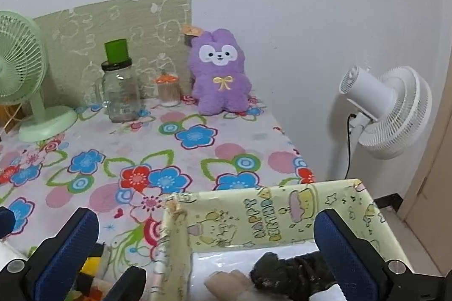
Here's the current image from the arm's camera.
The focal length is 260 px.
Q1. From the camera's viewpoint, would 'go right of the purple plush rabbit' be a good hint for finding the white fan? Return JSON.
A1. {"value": "yes"}

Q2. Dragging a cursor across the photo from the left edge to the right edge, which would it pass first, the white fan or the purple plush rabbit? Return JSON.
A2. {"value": "the purple plush rabbit"}

